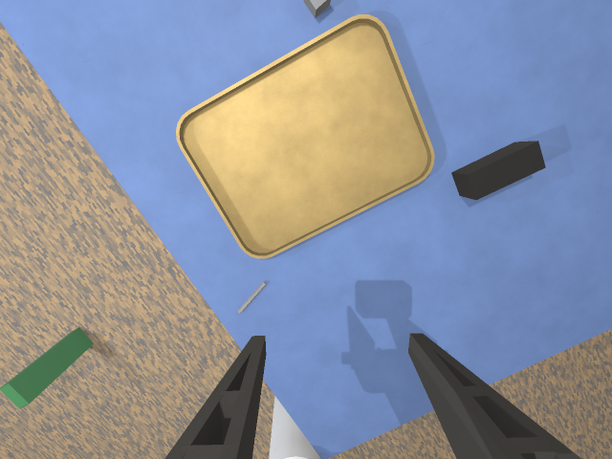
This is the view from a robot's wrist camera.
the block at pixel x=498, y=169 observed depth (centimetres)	33.1
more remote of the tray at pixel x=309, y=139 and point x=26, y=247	point x=26, y=247
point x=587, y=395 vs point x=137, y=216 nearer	point x=137, y=216
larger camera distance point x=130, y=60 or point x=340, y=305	point x=340, y=305
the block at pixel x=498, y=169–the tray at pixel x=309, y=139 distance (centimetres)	21.9
